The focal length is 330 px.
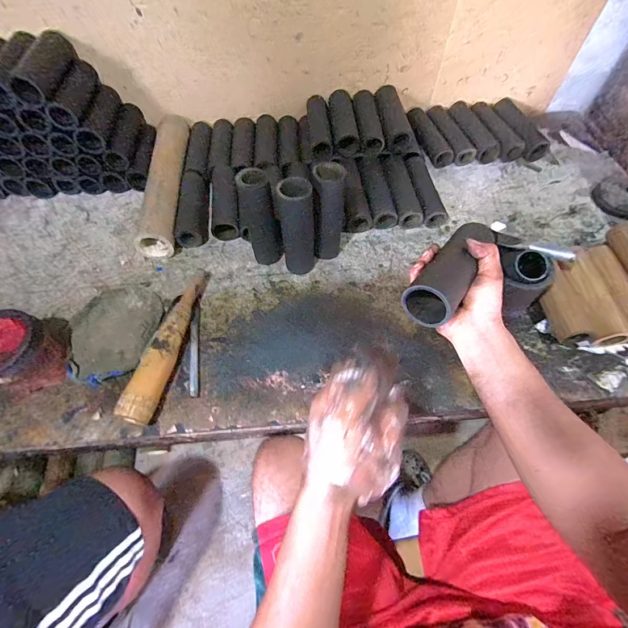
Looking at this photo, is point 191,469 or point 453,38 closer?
point 453,38

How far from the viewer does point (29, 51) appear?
0.560 metres

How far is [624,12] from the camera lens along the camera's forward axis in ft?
2.280

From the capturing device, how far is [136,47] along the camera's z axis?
2.241 ft

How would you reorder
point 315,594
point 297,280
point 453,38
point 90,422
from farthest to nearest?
1. point 453,38
2. point 297,280
3. point 90,422
4. point 315,594

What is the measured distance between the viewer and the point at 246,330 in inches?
22.81

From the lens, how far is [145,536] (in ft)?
1.751

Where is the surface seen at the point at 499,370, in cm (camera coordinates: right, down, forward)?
(20.6, 6.2, 36.2)

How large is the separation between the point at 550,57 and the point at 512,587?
1049mm

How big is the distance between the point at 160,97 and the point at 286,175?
1.190 ft

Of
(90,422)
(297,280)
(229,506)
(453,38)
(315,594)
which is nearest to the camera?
(315,594)

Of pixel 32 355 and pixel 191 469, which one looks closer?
pixel 32 355

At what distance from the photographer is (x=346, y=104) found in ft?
2.552

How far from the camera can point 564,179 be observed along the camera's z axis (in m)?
0.751

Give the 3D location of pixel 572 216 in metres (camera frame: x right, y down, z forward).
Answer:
(0.557, -0.211, 0.705)

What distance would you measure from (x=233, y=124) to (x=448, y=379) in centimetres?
77.2

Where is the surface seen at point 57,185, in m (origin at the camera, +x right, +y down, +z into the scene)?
(-0.591, -0.296, 0.753)

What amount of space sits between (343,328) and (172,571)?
2.570 feet

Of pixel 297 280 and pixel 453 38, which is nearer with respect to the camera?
pixel 297 280

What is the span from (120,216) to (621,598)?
94.9 cm

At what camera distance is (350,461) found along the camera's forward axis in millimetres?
299

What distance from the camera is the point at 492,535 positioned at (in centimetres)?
48.4

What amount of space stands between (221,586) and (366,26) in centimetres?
132.8
